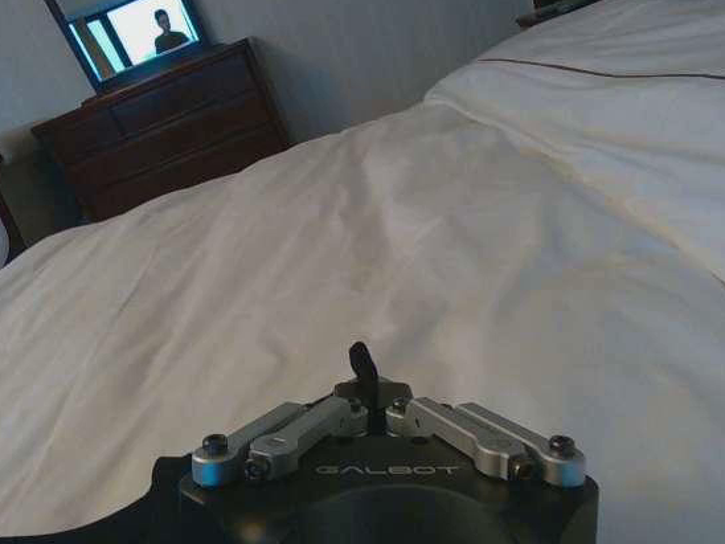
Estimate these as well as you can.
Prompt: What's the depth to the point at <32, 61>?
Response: about 277.9cm

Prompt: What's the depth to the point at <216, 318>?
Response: about 58.4cm

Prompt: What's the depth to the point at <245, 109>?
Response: about 257.7cm

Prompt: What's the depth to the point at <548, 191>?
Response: about 56.1cm

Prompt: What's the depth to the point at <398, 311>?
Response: about 46.7cm

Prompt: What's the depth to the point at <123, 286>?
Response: about 75.4cm

